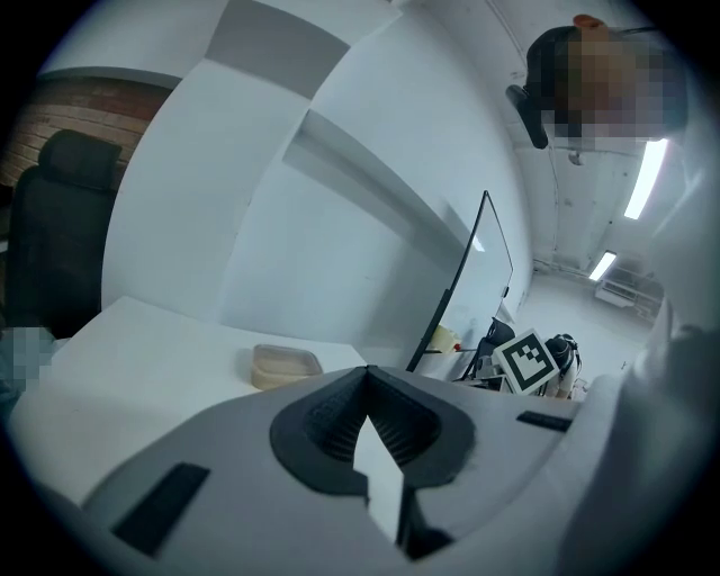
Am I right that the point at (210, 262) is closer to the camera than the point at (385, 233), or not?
yes
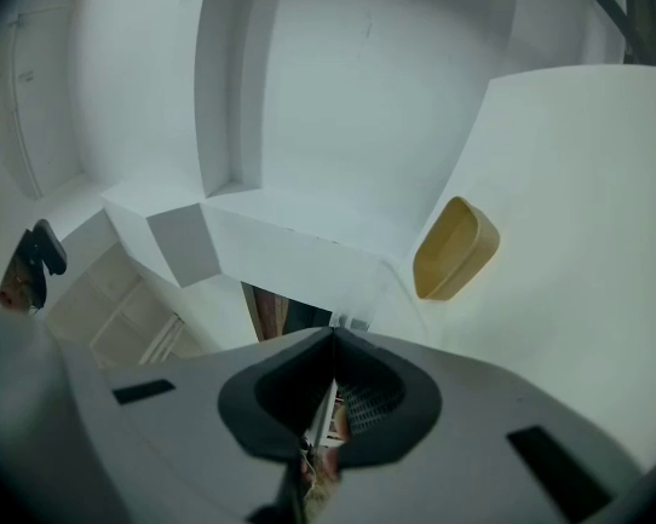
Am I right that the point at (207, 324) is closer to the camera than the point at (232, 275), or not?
no
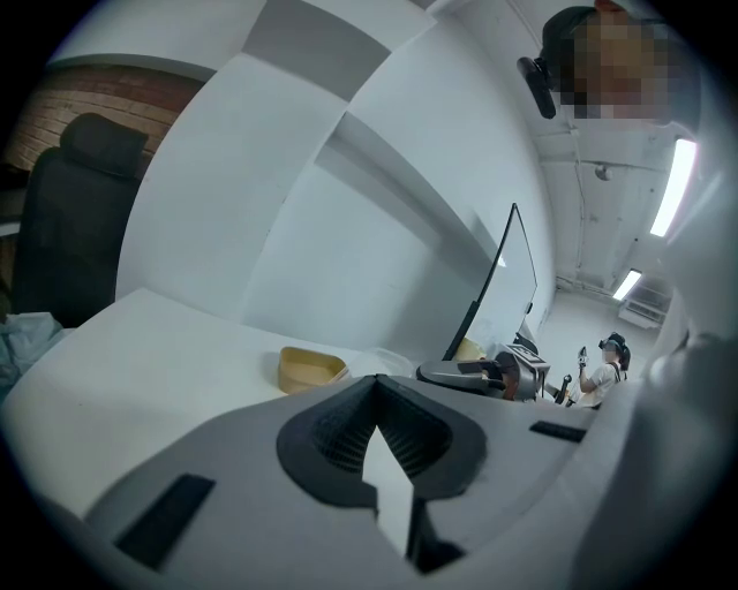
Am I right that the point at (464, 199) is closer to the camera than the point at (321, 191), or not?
no
